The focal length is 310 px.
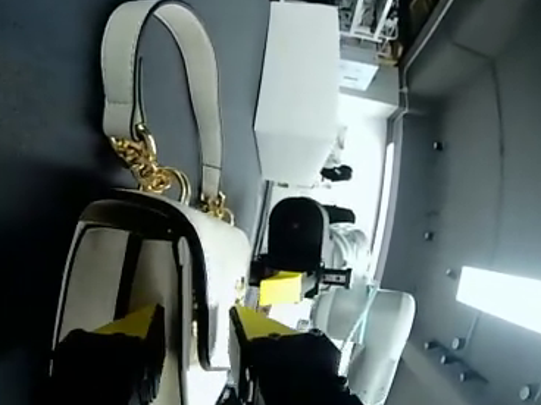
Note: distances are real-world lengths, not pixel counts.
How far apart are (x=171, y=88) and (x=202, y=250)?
11.9 cm

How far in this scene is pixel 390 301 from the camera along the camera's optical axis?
18.92 inches

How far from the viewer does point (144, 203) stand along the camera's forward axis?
10.4 centimetres

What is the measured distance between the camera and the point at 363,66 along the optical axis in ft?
13.761

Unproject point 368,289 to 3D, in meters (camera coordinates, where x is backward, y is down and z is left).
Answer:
(-0.493, 0.143, -0.170)

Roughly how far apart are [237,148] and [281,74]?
22.0cm

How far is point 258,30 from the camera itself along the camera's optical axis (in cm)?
46.3

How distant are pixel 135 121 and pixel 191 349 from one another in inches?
3.58

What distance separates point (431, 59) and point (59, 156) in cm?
510.8

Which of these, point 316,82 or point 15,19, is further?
point 316,82

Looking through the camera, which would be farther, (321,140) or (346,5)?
(346,5)

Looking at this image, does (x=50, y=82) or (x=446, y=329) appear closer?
(x=50, y=82)

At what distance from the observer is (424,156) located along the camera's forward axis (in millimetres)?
4290

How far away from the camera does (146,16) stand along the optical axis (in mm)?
99

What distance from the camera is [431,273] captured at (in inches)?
148.71

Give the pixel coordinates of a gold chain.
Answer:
[146, 160]

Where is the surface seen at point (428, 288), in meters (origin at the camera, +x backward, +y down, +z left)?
(-3.770, 1.136, -2.225)

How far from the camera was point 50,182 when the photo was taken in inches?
3.45
